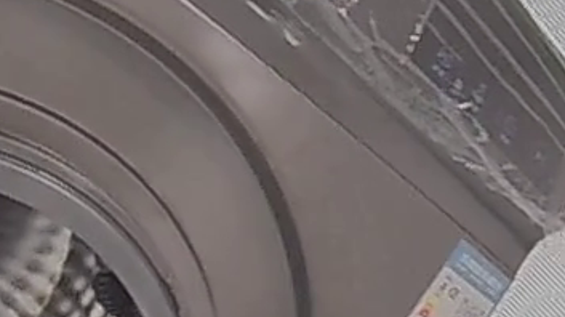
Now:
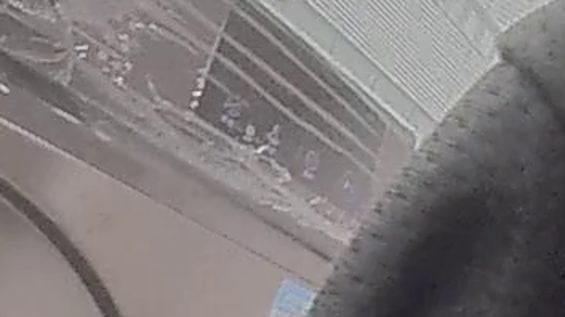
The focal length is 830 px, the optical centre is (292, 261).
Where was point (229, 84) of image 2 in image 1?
[445, 34]
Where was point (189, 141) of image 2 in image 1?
[399, 85]
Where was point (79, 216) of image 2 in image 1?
[279, 141]
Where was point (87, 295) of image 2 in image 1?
[271, 220]
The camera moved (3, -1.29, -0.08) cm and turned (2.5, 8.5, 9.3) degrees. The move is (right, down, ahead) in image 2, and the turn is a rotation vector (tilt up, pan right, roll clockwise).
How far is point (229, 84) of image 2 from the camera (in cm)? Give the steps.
Same point in image 1: (445, 34)
Lens distortion: too large to triangulate
Depth by eye ~ 42.3 cm
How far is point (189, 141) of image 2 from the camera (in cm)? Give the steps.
Same point in image 1: (399, 85)
Lens distortion: small
Without the rotation = (399, 85) rotated by (-2.5, -8.5, -9.3) degrees = (249, 118)
Disparity in x = 249 - 189 = 60 px
Pixels from centre = 249 - 292 = -43 px
Depth = (focal length * move right - pixels from centre * move ahead) / disparity = (830 * 3 - (-43) * (-0.08)) / 60 = (2490 - 3.44) / 60 = 2486.56 / 60 = 41.4 cm
